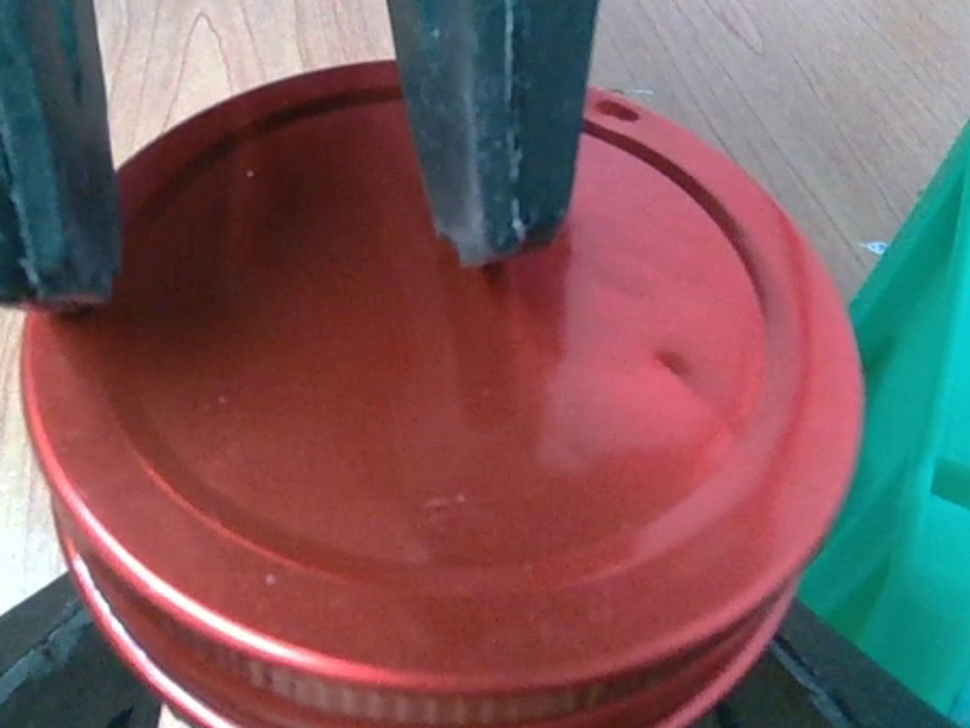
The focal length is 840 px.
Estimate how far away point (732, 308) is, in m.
0.064
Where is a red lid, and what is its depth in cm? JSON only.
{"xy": [443, 437], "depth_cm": 5.5}
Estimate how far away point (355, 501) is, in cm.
5.1
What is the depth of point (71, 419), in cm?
5.3
